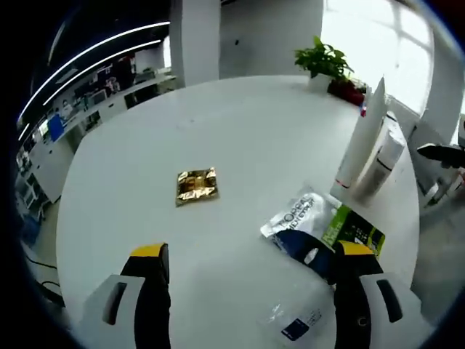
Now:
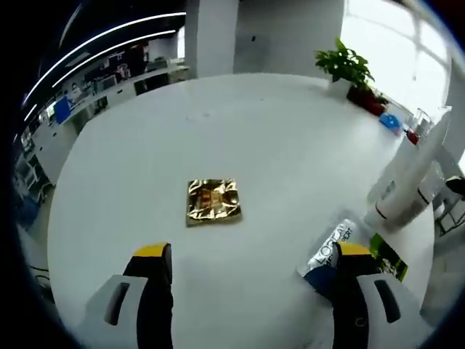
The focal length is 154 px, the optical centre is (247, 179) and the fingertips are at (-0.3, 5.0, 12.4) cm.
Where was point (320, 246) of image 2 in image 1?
[283, 214]
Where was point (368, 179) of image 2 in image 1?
[338, 158]
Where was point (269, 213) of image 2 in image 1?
[241, 190]
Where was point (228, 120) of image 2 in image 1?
[211, 123]
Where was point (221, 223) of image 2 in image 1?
[203, 200]
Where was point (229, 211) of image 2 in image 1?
[209, 191]
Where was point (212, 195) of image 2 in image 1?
[196, 181]
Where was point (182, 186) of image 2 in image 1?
[172, 178]
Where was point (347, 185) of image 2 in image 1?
[314, 165]
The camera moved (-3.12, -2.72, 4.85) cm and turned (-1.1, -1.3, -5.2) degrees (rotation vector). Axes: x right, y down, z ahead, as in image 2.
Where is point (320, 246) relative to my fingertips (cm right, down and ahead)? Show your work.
In image 1: (283, 214)
Lens distortion: too large to triangulate
Depth ≈ 14.1 cm
Right of the camera ≈ 7.8 cm
Down from the camera ≈ 7.3 cm
From the fingertips = (right, down, depth) - fingertips = (7.8, 7.3, 14.1) - (-0.3, 5.0, 12.4) = (8.1, 2.3, 1.7) cm
Between the fingers? no
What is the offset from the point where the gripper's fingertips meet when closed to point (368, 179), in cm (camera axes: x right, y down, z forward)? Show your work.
In image 1: (338, 158)
Lens distortion: too large to triangulate
Depth ≈ 22.2 cm
Right of the camera ≈ 22.7 cm
Down from the camera ≈ 0.0 cm
From the fingertips = (right, down, depth) - fingertips = (22.7, 0.0, 22.2) - (-0.3, 5.0, 12.4) = (23.0, -5.0, 9.8) cm
Between the fingers? no
